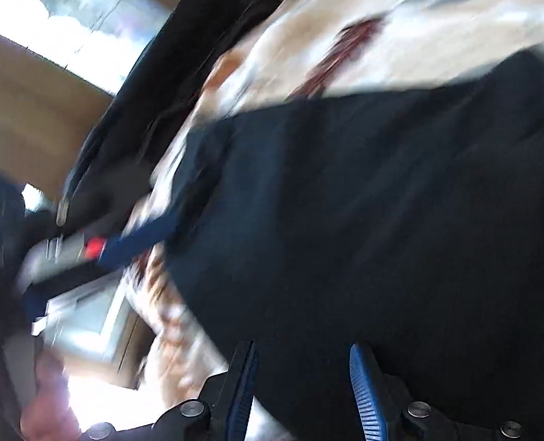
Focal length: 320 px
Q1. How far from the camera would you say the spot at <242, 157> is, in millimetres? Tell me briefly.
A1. The spot at <242, 157> appears at a camera distance of 228mm.

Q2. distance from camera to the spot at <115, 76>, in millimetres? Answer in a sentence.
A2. The z-distance from the camera to the spot at <115, 76> is 921mm.

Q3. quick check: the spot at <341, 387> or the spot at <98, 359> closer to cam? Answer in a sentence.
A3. Depth-wise, of the spot at <341, 387> and the spot at <98, 359>, the nearer is the spot at <341, 387>.

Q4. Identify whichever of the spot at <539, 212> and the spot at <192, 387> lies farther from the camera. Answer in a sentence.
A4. Seen from the camera, of the spot at <539, 212> and the spot at <192, 387> the further one is the spot at <192, 387>.

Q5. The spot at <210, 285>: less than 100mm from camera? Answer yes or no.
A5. No.

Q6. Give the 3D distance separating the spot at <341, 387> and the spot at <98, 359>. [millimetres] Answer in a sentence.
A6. The spot at <98, 359> lies at a distance from the spot at <341, 387> of about 1320mm.

